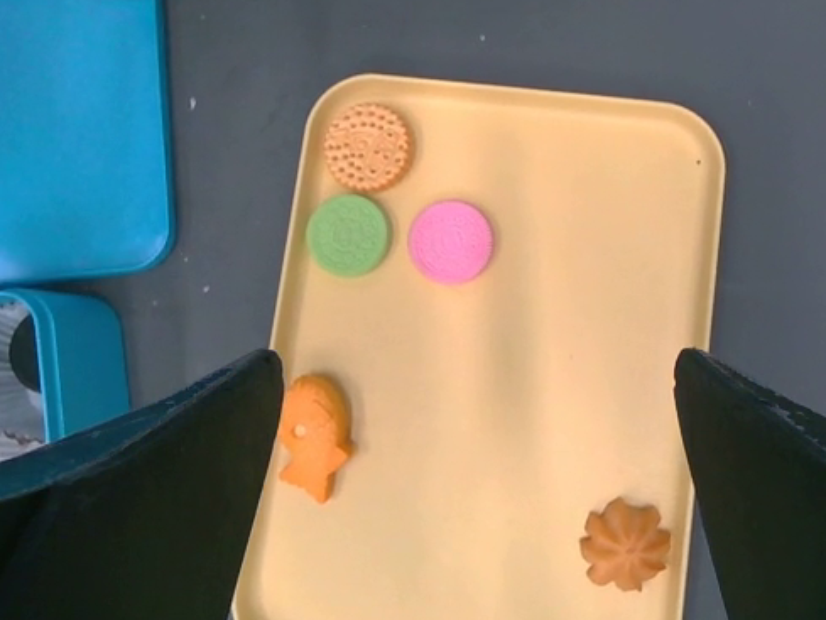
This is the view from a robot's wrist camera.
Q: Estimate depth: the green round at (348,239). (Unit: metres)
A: 0.350m, roughly.
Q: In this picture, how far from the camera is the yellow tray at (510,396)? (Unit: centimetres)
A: It's roughly 34.1cm from the lens.
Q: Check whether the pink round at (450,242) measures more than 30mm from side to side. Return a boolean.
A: true
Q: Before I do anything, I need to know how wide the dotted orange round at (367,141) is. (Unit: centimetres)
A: About 4.8cm across.
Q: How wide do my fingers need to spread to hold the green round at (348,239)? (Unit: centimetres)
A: Probably around 4.3cm.
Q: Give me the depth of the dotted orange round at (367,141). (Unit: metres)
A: Around 0.352m.
